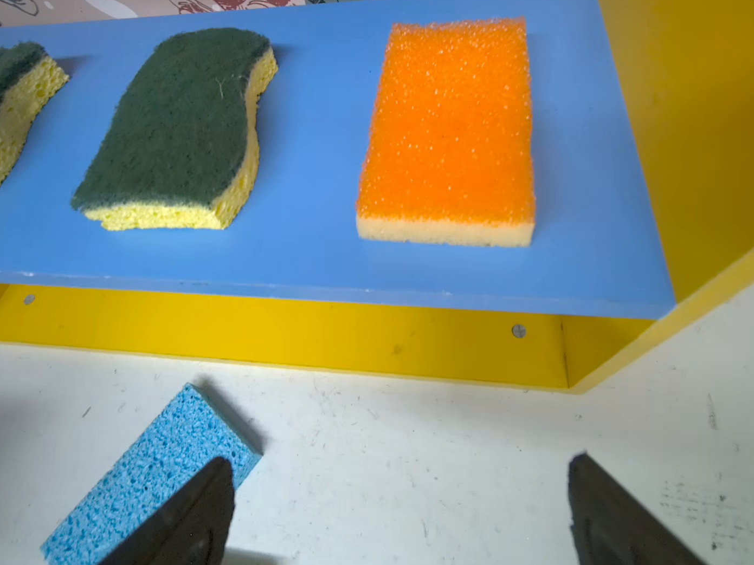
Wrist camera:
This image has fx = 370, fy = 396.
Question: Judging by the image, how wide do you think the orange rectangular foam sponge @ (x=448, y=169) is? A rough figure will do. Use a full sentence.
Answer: A grasp on the orange rectangular foam sponge @ (x=448, y=169) requires a jaw opening of about 0.07 metres.

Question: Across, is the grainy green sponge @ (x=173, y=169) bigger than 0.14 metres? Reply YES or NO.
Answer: NO

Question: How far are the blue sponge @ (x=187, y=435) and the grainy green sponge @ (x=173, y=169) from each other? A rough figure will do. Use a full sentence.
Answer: The segment joining the blue sponge @ (x=187, y=435) and the grainy green sponge @ (x=173, y=169) has a length of 0.19 metres.

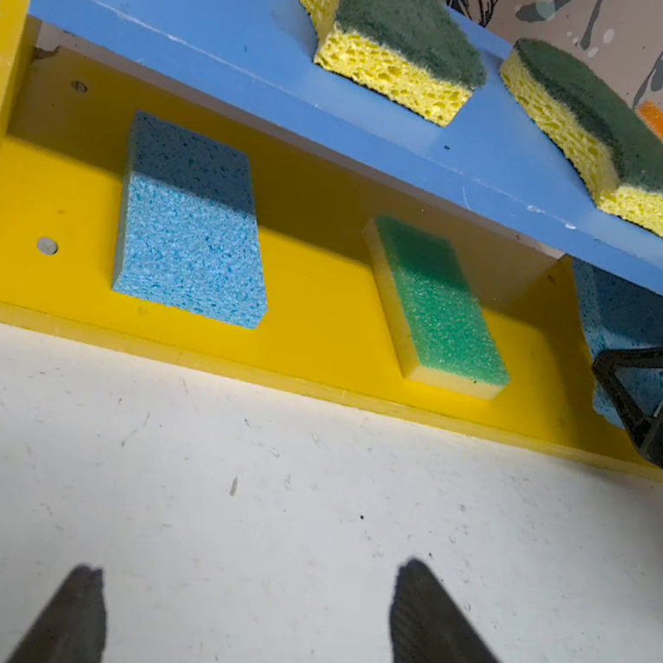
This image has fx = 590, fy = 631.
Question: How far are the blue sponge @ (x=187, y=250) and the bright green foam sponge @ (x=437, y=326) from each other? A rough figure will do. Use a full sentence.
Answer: The segment joining the blue sponge @ (x=187, y=250) and the bright green foam sponge @ (x=437, y=326) has a length of 0.16 metres.

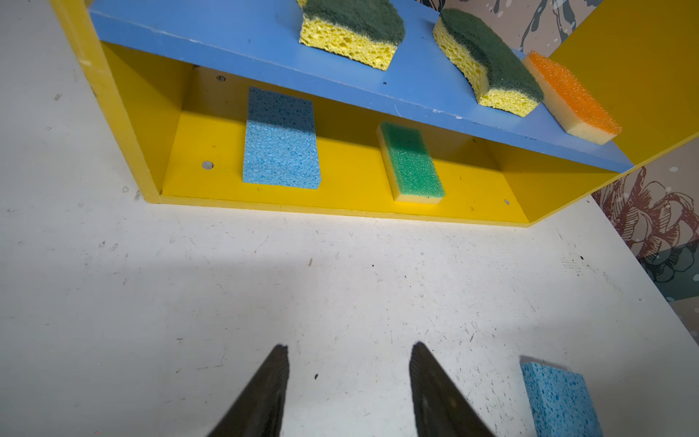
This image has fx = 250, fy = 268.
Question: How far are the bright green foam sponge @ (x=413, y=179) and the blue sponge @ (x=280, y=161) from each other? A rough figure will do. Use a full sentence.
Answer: The segment joining the bright green foam sponge @ (x=413, y=179) and the blue sponge @ (x=280, y=161) has a length of 0.16 metres.

